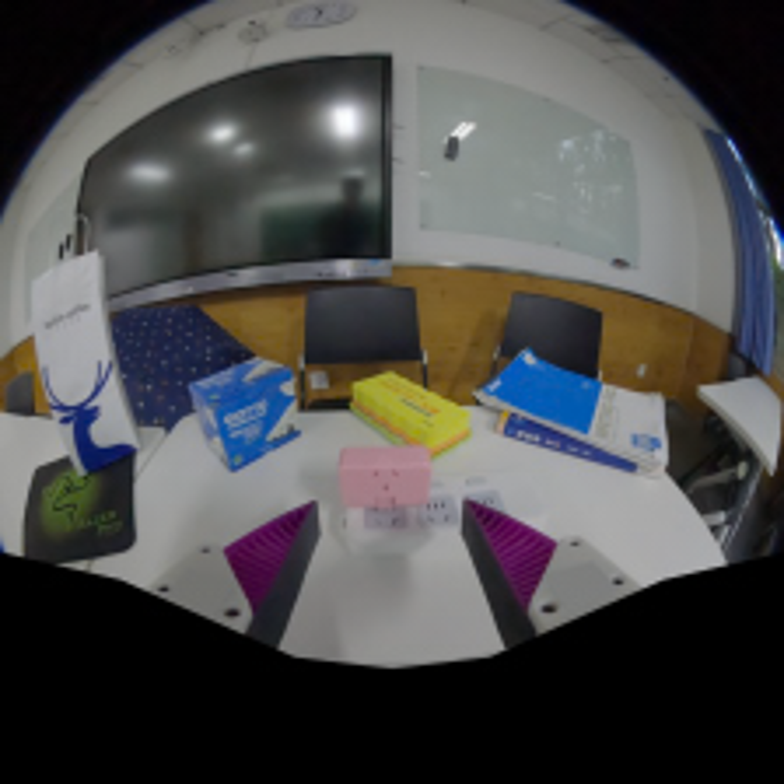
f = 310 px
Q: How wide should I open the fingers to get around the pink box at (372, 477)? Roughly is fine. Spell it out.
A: six centimetres
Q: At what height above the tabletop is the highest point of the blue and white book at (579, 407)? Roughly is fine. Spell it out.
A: four centimetres
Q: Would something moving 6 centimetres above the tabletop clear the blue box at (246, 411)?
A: no
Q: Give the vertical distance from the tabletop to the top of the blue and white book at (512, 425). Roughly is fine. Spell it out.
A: two centimetres
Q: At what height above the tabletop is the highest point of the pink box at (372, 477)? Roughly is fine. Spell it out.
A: nine centimetres
